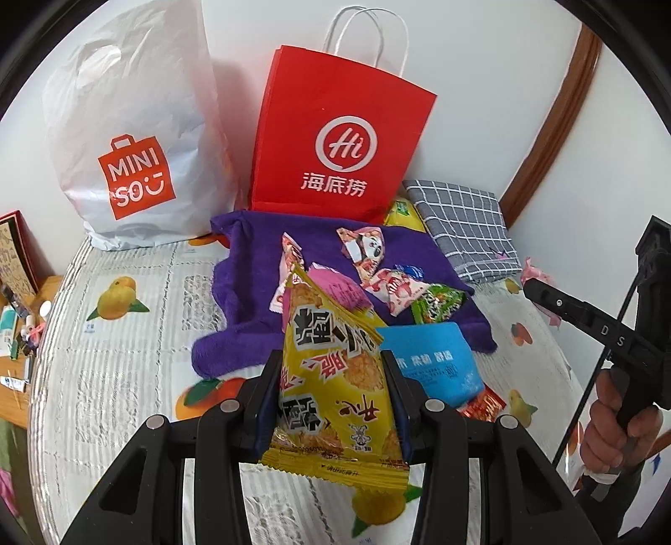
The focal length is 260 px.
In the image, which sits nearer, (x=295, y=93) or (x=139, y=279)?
(x=295, y=93)

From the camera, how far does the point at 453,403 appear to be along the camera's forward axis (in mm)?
203

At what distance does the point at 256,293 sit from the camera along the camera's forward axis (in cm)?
28.9

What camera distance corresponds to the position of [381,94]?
0.837ft

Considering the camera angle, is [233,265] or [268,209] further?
[268,209]

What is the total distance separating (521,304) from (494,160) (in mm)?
365

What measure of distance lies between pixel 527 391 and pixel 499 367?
7.3 cm

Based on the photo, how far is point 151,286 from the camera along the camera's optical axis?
0.832 ft

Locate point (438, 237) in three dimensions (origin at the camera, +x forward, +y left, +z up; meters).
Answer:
(0.425, -0.193, 0.095)

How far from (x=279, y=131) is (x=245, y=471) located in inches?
14.08

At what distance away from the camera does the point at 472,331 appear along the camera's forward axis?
30.7 cm

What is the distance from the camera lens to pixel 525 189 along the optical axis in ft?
1.778

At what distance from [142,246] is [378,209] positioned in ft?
1.207

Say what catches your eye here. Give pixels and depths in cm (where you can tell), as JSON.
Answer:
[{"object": "purple towel", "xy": [248, 268], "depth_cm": 30.0}, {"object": "folded grey checked cloth", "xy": [461, 227], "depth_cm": 49.0}, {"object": "tablecloth", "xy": [126, 336], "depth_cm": 20.5}, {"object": "yellow snack packet", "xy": [331, 377], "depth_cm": 8.4}, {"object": "red paper bag", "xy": [336, 143], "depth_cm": 29.9}, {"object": "white plastic bag", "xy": [130, 138]}]

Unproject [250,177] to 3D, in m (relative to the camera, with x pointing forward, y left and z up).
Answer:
(0.368, 0.126, 0.180)

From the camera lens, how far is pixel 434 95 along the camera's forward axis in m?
0.266

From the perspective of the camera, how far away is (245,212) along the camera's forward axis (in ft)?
1.101

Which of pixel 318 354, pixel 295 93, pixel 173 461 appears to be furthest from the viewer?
pixel 295 93
